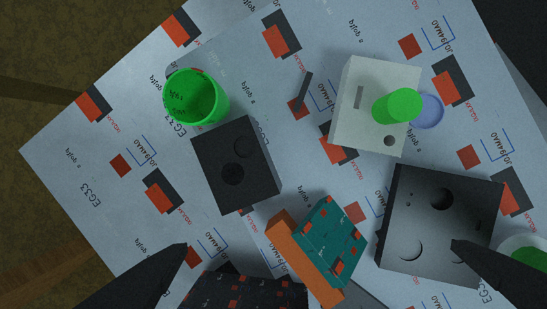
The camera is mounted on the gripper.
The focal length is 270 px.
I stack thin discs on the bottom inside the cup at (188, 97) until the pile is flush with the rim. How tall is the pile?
0.09 m
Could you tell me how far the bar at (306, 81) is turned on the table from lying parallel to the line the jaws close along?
69°
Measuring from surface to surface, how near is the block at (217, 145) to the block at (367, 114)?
0.09 m
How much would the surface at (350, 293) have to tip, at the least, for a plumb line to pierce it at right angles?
0°
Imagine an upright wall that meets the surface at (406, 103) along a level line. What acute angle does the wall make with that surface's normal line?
0°
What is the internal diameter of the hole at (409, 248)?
0.04 m
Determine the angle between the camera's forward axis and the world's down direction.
6°
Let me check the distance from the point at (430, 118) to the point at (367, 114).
0.12 m
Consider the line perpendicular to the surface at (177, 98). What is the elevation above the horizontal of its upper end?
4°
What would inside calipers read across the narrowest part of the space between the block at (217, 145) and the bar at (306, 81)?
0.06 m
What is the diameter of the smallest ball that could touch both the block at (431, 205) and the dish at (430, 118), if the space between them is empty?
0.05 m
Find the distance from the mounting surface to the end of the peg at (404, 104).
0.06 m
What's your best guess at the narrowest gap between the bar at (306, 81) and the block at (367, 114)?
0.04 m
